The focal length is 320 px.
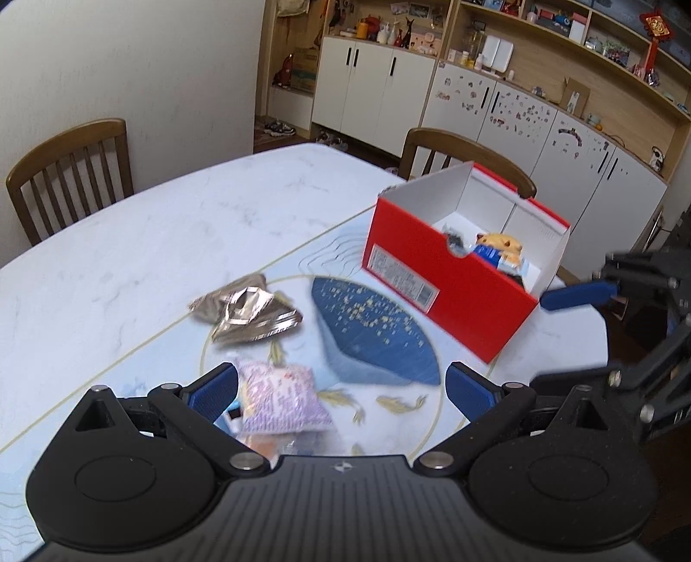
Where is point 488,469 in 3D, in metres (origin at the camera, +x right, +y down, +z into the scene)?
(0.029, 0.037, 0.053)

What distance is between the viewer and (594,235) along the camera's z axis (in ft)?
5.04

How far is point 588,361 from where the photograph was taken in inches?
14.63

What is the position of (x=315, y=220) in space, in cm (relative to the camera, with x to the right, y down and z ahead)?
(-4.1, -10.3, 48.8)

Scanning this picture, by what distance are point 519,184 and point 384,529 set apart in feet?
3.35

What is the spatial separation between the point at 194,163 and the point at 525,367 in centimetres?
131.3

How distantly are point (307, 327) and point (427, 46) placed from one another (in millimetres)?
2314

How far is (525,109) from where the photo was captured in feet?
4.83

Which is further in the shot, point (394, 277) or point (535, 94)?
point (535, 94)

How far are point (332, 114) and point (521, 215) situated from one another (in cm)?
233.6

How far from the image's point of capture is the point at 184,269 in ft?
1.22

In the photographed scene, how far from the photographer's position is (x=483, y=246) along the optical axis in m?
0.46

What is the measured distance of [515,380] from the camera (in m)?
0.33

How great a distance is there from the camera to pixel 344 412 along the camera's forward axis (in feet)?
0.93

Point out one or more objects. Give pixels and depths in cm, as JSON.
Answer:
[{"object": "red shoebox", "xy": [446, 298], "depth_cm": 34.9}, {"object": "crumpled gold foil packet", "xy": [248, 311], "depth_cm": 29.6}, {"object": "pink-white snack bag", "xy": [279, 400], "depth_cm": 21.7}]

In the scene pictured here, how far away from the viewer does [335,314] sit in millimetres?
364

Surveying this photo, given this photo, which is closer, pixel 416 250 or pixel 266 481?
pixel 266 481

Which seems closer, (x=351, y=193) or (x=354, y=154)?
(x=351, y=193)
